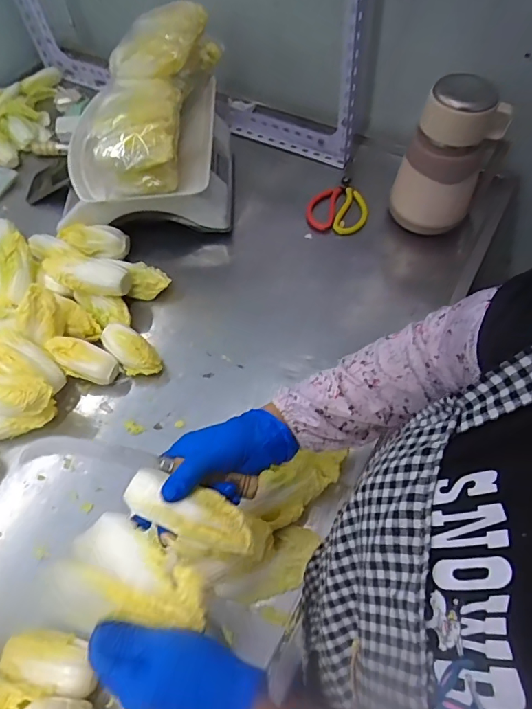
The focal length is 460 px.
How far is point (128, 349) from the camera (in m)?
0.65
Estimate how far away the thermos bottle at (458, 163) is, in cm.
69.6
